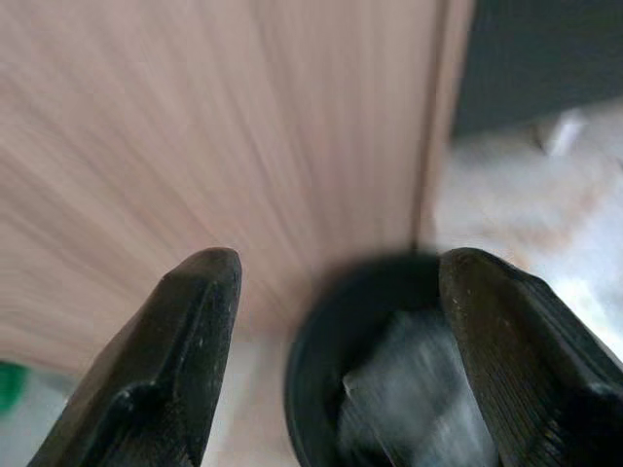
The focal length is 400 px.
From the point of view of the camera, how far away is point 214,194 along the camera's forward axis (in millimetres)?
326

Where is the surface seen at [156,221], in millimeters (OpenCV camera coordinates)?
(-136, -8, 339)

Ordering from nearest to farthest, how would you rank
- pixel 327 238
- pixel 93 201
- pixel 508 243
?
1. pixel 93 201
2. pixel 327 238
3. pixel 508 243

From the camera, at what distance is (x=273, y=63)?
0.238 metres

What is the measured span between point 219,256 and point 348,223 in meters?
0.321

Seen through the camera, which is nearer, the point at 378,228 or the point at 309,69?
the point at 309,69

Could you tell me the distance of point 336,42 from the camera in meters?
0.235

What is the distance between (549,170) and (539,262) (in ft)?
0.711

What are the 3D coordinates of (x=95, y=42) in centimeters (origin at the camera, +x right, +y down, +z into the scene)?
(-11.5, -9.9, 20.6)

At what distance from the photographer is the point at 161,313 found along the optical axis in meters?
0.067

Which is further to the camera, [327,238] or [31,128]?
[327,238]

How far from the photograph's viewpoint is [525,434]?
0.220 feet

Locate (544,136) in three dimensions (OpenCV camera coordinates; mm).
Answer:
(487, -198, 831)

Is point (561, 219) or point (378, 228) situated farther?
point (561, 219)

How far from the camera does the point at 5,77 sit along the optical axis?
21.2 cm

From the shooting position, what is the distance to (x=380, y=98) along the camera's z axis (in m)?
0.278

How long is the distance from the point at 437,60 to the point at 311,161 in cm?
11.7

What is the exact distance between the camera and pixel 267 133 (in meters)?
0.283

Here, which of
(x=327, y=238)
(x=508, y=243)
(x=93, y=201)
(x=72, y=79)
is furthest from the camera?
(x=508, y=243)

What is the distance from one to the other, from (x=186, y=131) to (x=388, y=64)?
142mm

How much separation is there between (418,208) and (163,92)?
270 mm

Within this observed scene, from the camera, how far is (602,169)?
2.580 feet
